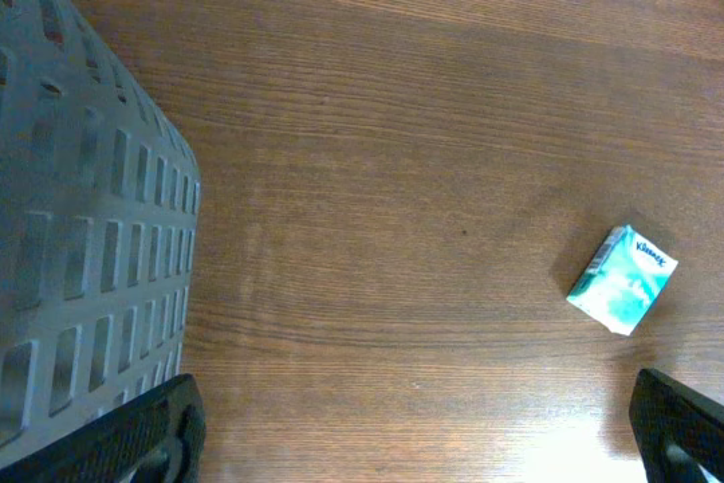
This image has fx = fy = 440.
(1) gripper to the grey slotted basket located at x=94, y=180: go left or go right?
Solution: Left.
(2) Is the gripper going to be short of the grey slotted basket even after moving 7 in in the direction it points? Reply YES or NO.
Solution: NO.
(3) For the tool to point directly at the grey slotted basket, does it move up or down in the camera picture?
Solution: Up.
